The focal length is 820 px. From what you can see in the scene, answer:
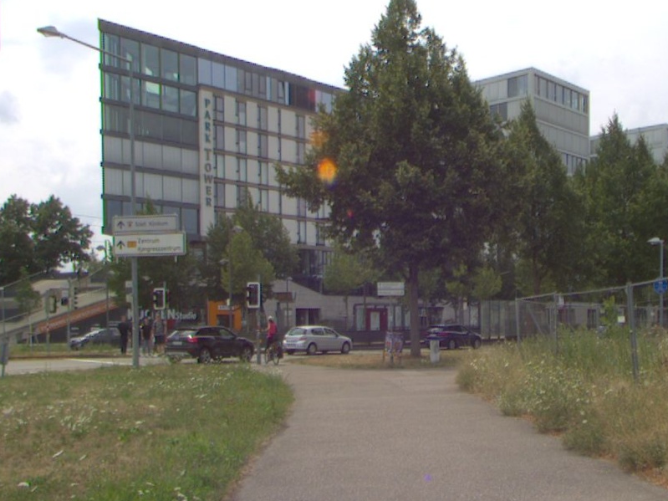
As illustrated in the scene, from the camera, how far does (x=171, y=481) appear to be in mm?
7184

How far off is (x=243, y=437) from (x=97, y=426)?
201 cm

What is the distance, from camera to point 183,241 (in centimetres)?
2637

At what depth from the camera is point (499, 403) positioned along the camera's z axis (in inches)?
499

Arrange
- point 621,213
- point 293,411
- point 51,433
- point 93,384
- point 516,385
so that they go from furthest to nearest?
point 621,213, point 93,384, point 293,411, point 516,385, point 51,433

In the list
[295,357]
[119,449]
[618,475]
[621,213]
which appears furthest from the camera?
[621,213]

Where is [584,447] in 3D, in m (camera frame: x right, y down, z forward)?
(2.72, 2.03, 8.58)

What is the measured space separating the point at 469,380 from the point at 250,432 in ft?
26.4

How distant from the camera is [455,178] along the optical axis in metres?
30.6

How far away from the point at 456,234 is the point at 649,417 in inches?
1059

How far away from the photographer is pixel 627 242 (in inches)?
1760

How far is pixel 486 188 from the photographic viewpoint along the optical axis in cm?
3047

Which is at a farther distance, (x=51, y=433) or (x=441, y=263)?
(x=441, y=263)

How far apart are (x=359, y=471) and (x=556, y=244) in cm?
3534

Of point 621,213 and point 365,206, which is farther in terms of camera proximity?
point 621,213

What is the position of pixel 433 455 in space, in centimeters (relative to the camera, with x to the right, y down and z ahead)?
(111, 218, 889)

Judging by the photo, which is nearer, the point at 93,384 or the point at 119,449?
the point at 119,449

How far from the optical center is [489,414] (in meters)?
12.8

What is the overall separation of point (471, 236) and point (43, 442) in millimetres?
23360

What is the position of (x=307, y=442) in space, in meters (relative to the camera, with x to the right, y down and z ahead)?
(-0.34, 2.37, 10.39)

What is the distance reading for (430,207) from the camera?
1201 inches

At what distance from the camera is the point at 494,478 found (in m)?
7.40

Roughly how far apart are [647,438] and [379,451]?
3.10 m
